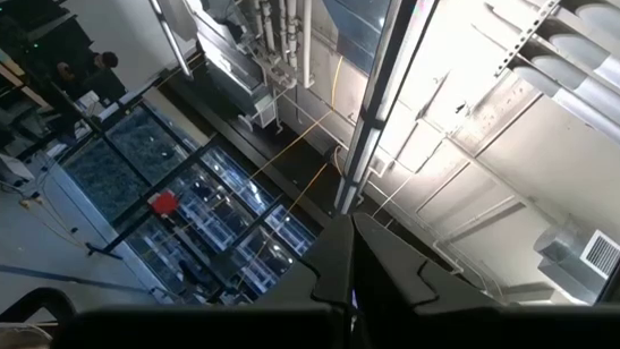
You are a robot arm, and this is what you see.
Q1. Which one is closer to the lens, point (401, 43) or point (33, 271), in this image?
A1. Point (401, 43).

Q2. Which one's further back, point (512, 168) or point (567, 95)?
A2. Point (512, 168).

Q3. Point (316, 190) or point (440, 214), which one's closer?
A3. Point (440, 214).

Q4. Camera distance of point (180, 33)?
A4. 13.4 ft.

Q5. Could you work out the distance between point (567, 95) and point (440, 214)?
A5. 6.8 ft.

